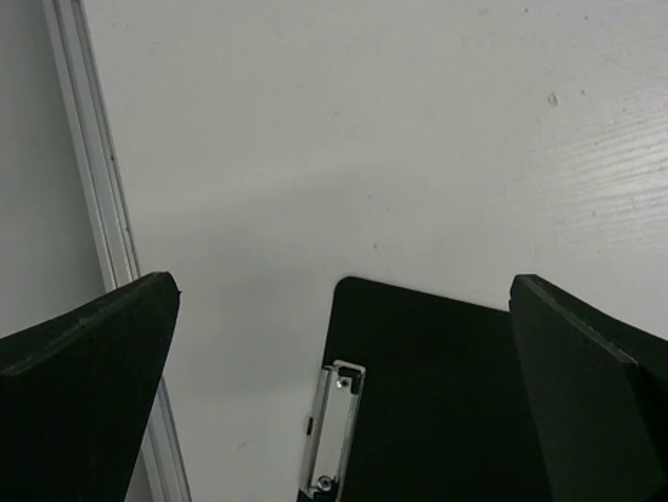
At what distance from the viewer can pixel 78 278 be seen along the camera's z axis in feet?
1.62

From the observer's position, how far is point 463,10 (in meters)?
0.34

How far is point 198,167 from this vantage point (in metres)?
0.40

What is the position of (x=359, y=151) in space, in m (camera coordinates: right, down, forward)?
(0.017, -0.065, 0.363)

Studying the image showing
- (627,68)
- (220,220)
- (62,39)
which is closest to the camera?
(627,68)

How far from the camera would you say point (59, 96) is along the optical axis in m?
0.49

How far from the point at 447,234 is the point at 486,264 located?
3.0 centimetres

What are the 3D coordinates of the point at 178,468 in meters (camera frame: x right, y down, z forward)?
(-0.117, 0.163, 0.434)

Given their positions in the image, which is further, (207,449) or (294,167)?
(207,449)

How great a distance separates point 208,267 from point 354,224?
0.11 metres

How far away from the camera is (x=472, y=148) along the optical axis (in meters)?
0.34

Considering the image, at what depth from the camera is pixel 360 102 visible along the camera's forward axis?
360mm

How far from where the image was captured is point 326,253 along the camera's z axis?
1.234ft

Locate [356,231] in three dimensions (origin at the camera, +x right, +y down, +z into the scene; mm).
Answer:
(15, -13, 369)

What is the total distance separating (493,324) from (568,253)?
0.06 m

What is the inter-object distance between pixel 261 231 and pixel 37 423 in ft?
0.98

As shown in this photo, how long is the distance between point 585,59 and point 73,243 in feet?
1.41

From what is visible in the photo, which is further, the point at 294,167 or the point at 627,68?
the point at 294,167

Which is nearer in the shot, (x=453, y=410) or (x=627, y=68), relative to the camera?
(x=627, y=68)

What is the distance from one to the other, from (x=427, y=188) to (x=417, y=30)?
100 mm

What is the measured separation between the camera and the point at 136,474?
1.572ft

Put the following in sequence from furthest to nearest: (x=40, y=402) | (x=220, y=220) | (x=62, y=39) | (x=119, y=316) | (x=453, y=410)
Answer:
(x=62, y=39), (x=220, y=220), (x=453, y=410), (x=119, y=316), (x=40, y=402)

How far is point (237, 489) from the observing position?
1.353 feet
